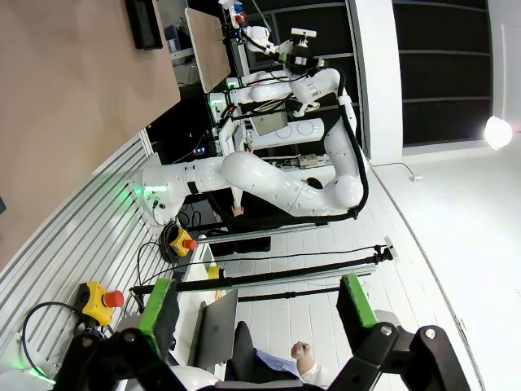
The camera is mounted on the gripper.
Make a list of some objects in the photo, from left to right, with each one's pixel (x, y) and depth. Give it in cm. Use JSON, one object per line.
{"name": "black plastic tray", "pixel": [144, 25], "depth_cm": 70.8}
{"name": "gray laptop", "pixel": [212, 344], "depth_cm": 93.4}
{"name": "round white lamp", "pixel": [498, 133], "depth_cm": 220.8}

